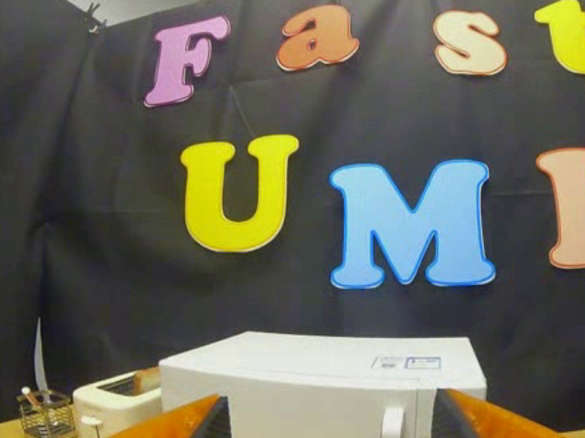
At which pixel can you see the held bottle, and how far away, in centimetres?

not in the image

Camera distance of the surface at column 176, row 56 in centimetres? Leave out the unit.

120.7

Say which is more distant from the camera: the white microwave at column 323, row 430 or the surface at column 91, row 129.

surface at column 91, row 129

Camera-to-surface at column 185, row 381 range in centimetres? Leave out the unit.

48.8

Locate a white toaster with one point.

column 115, row 404

